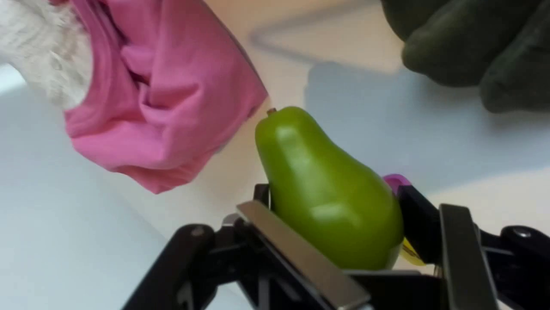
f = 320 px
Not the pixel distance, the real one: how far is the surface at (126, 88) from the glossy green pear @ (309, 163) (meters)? 0.177 m
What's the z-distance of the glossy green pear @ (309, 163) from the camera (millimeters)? 141 mm
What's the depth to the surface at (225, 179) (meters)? 0.379 m
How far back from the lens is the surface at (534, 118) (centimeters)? 18.2 cm
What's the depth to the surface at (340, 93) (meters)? 0.236 m
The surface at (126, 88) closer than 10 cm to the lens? nope
